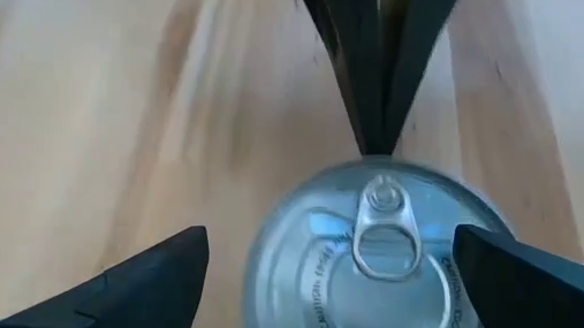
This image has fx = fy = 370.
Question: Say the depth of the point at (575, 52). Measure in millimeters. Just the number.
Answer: 187

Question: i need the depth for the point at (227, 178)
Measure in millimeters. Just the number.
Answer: 157

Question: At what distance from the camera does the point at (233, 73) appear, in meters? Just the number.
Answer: 0.184

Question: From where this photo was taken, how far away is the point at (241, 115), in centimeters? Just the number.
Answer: 17.2

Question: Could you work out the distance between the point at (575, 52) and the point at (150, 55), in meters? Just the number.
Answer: 0.215

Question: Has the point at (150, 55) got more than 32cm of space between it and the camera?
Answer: Nope.

